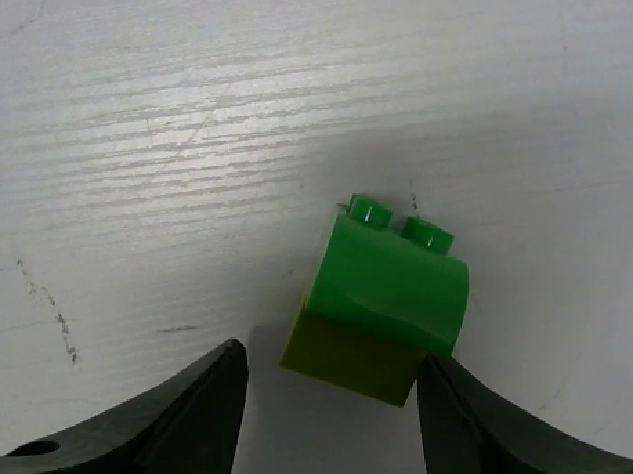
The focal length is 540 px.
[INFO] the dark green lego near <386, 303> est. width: 3.3 cm
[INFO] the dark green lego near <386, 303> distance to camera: 11.5 cm
